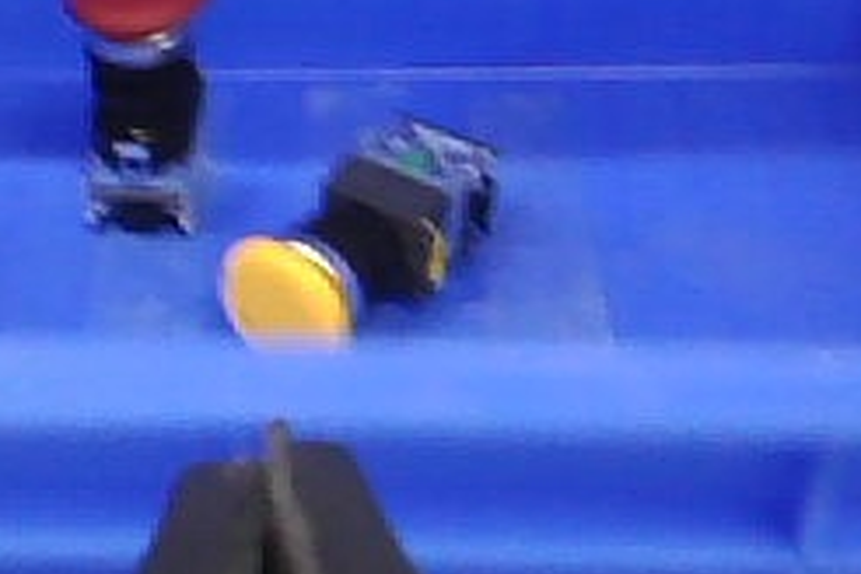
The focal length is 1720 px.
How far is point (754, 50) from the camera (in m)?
0.53
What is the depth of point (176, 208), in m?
0.48
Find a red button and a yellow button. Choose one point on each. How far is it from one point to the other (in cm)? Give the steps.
Red button: pixel (138, 1), depth ≈ 45.0 cm
Yellow button: pixel (295, 292), depth ≈ 43.1 cm
Gap in the image plane ≈ 8.4 cm
Depth gap = 45.0 - 43.1 = 1.9 cm
Straight-line distance = √(gap in the image plane² + depth gap²) = √(8.4² + 1.9²) = 8.6 cm
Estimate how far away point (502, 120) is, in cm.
52.3
